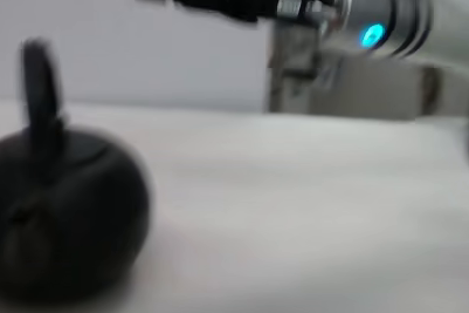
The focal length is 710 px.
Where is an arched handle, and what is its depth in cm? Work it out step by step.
Pixel: (46, 130)
Opposite edges: (36, 40), (49, 159)
Size in pixels = sqrt((49 - 36)^2 + (159 - 40)^2) = 120 px
Actual size ≈ 7.2 cm
Depth = focal length * actual size / size in pixels = 710 * 7.2 / 120 = 42.6 cm
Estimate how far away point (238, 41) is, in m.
0.811
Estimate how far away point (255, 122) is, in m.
0.784
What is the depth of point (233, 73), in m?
0.821
